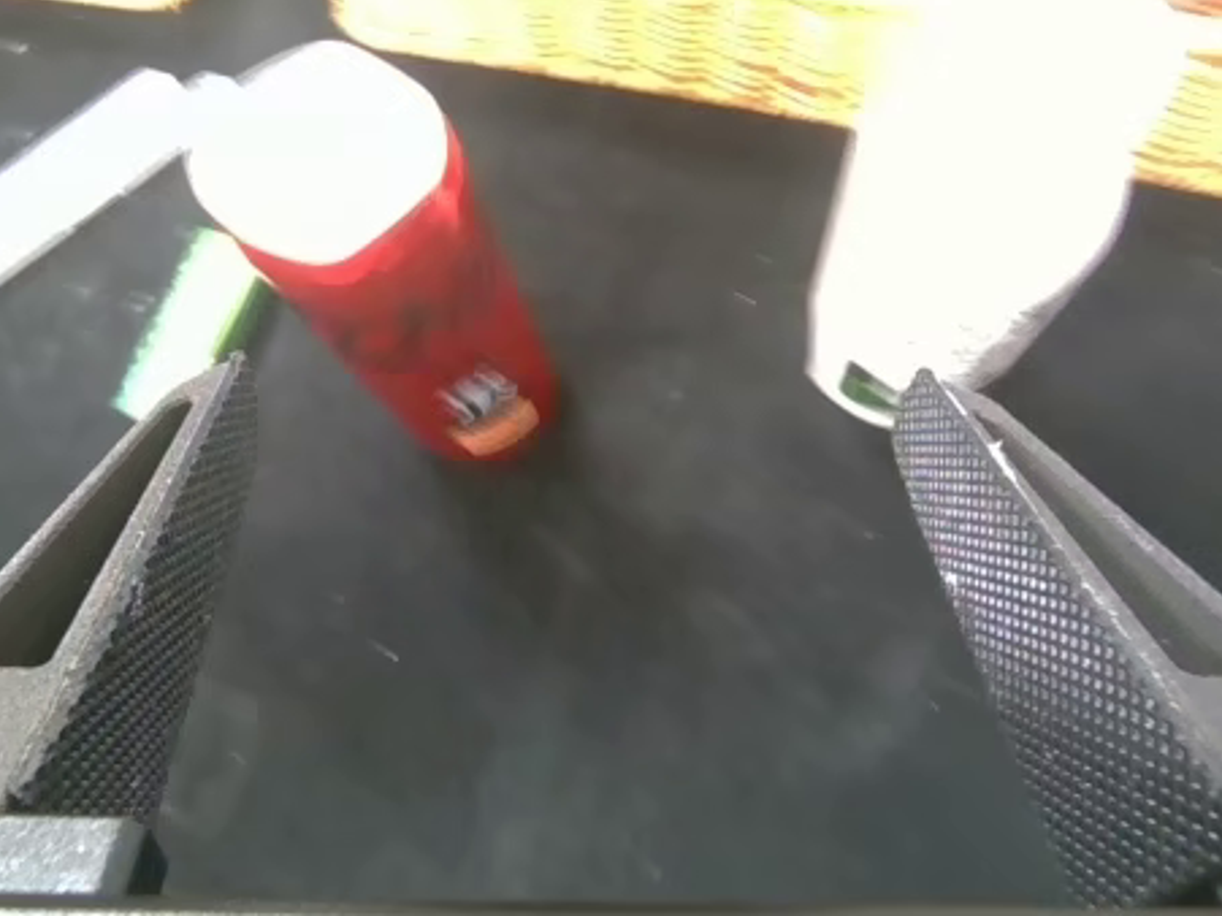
breadth of the red can: 5cm.
direct distance the red can at x=394, y=275–the white bottle at x=1020, y=93: 14cm.
estimated depth of the white bottle: 18cm.
